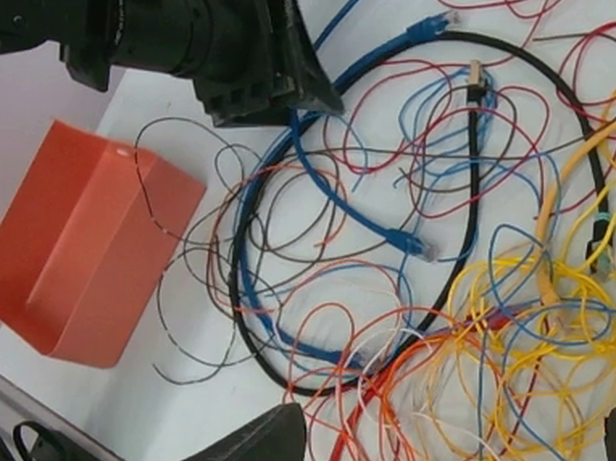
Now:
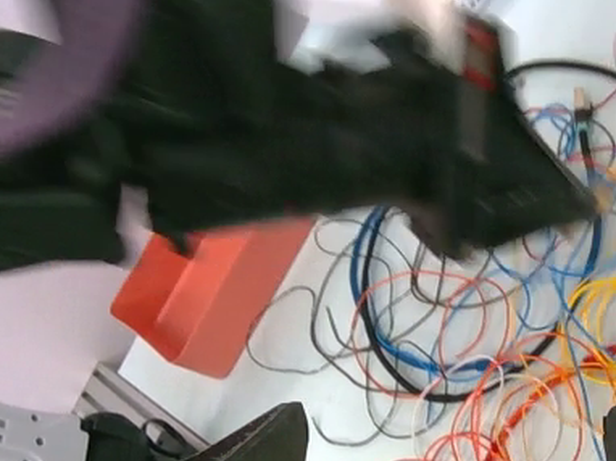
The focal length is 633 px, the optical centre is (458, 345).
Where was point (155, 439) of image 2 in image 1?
[30, 444]
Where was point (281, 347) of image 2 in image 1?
[175, 332]
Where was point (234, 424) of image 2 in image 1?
[126, 420]
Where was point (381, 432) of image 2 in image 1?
hidden
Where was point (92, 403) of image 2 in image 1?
out of view
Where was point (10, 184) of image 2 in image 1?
moved
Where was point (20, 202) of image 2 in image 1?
moved
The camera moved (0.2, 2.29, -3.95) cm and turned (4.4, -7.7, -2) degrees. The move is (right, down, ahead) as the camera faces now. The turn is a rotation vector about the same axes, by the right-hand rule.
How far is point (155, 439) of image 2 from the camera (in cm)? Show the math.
Match in image 1: (30, 444)
Lens distortion: too large to triangulate
Estimated depth: about 60.6 cm
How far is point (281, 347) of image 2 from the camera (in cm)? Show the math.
Match in image 1: (175, 332)
Lens distortion: small
Without the rotation = (175, 332) rotated by (-4.4, 7.7, 2) degrees = (271, 372)
Shift in y = 372 - 347 = 25 px
Pixels from centre = 372 - 345 = 27 px
Depth = (focal length * move down - pixels from centre * move ahead) / shift = (633 * 2.29 - 27 * (-3.95)) / 25 = (1449.57 - (-106.65)) / 25 = 1556.22 / 25 = 62.2 cm
